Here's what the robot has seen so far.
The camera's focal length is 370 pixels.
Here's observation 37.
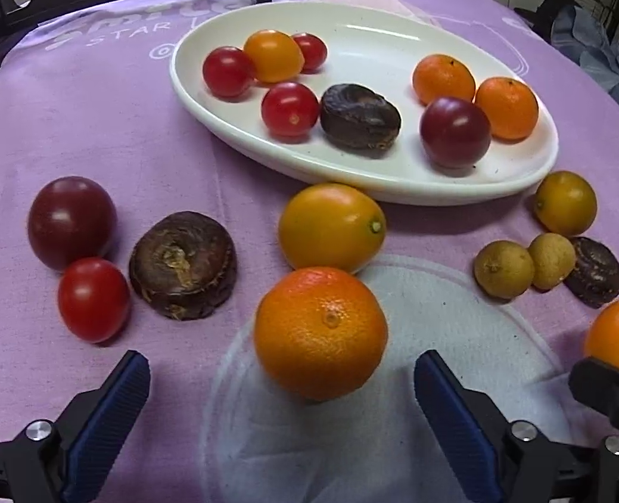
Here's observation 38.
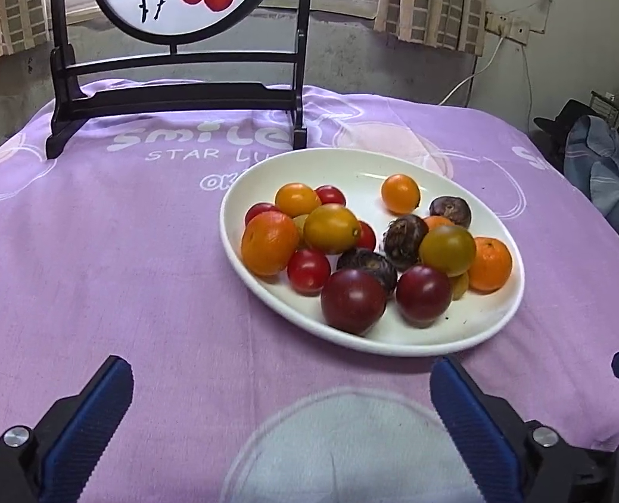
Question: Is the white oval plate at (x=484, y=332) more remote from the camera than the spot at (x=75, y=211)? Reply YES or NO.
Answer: NO

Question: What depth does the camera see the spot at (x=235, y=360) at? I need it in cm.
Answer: 21.6

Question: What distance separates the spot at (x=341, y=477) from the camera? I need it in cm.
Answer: 16.8

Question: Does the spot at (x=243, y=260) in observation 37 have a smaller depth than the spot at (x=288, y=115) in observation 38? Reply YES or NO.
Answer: YES

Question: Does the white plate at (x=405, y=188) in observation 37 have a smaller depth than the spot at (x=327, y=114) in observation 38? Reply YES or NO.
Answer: YES

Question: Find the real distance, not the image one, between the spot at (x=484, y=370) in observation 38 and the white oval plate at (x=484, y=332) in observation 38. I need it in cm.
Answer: 4.1

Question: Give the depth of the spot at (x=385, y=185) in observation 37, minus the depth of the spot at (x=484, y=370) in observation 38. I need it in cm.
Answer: -9.4

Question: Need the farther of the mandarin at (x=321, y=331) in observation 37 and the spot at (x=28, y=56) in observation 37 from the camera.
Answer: spot at (x=28, y=56) in observation 37

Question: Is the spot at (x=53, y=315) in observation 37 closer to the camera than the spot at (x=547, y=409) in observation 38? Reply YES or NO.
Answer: YES

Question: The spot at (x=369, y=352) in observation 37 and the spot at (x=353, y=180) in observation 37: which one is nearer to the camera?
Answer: spot at (x=369, y=352) in observation 37

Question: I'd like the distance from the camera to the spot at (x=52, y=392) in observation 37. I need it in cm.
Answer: 10.6

